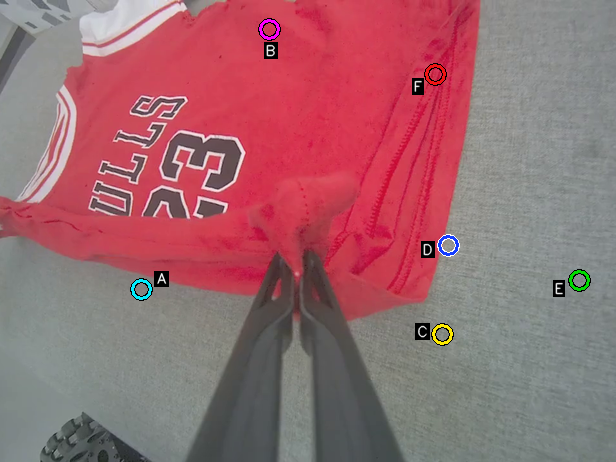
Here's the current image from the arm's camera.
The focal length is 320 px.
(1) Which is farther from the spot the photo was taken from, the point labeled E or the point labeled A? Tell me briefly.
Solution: The point labeled A, by depth.
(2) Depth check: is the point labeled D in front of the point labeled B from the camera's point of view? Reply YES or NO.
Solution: YES
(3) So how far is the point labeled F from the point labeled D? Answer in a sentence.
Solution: It comes to 10.4 centimetres.
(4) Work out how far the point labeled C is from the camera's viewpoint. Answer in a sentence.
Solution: The depth is 16.3 centimetres.
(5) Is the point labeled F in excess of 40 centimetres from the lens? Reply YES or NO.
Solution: NO
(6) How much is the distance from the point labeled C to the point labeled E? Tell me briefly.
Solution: 6.4 centimetres or so.
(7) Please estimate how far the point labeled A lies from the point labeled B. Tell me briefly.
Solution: About 23.3 centimetres, straight-line.
